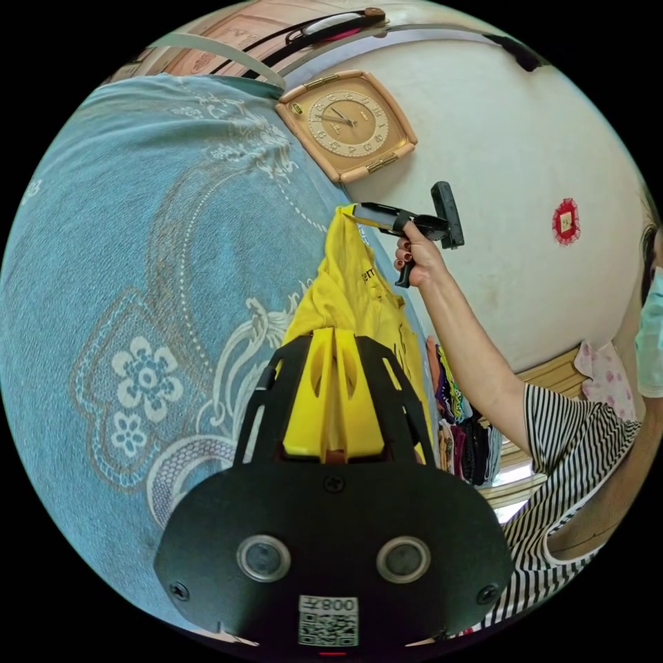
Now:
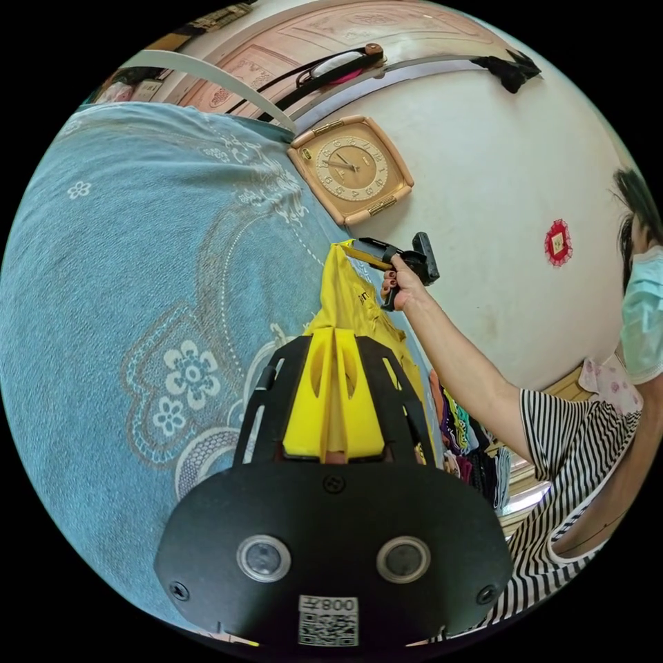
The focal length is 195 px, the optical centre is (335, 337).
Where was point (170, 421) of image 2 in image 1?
[129, 440]
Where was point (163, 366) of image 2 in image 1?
[112, 374]
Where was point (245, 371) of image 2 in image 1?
[214, 364]
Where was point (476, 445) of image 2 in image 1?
[470, 415]
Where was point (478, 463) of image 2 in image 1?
[471, 433]
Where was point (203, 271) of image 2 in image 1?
[157, 244]
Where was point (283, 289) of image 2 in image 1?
[263, 255]
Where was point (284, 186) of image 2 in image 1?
[269, 140]
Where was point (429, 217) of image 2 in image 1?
[433, 177]
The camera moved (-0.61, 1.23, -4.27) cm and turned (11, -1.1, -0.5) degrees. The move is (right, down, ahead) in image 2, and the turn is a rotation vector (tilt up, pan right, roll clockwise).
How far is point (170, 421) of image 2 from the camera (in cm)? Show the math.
Match in image 1: (129, 440)
Lens distortion: too large to triangulate
Estimated depth ≈ 9.4 cm
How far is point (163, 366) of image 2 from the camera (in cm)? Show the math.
Match in image 1: (112, 374)
Lens distortion: too large to triangulate
Estimated depth ≈ 10.4 cm
